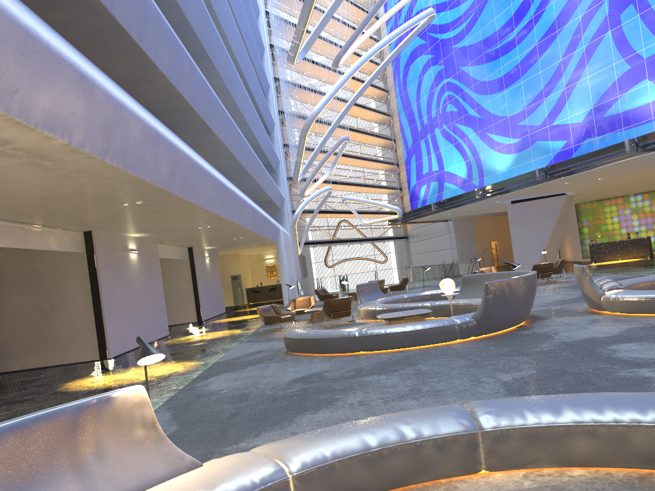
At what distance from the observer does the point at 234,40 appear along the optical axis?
23.3m

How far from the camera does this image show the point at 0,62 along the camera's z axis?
5.11 metres

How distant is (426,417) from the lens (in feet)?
13.4

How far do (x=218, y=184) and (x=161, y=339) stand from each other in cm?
719

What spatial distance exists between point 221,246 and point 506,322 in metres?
20.2

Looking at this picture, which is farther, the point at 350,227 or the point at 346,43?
the point at 350,227

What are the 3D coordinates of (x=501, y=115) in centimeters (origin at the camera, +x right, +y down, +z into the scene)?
(900, -772, 2928)

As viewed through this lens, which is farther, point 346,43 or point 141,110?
point 346,43

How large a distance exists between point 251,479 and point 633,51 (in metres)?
23.3

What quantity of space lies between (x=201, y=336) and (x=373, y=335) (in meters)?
9.54

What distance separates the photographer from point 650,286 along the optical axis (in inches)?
515

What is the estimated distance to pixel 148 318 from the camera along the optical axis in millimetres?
18337

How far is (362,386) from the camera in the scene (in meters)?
7.42

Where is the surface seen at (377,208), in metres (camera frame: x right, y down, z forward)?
(4.87, -5.44, 54.95)

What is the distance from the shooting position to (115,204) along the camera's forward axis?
11505 millimetres

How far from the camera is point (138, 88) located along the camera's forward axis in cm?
1427

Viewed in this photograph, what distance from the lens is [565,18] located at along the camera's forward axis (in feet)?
79.5

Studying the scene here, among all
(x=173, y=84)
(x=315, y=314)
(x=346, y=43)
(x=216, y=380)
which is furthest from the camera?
(x=346, y=43)

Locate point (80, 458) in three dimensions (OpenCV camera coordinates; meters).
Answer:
(-1.43, 1.12, 3.29)

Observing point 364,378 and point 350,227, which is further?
point 350,227

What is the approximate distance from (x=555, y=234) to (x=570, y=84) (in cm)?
966

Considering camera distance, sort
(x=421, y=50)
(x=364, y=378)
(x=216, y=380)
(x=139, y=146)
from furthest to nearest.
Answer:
(x=421, y=50), (x=216, y=380), (x=139, y=146), (x=364, y=378)

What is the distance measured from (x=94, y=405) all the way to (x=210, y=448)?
2279 mm
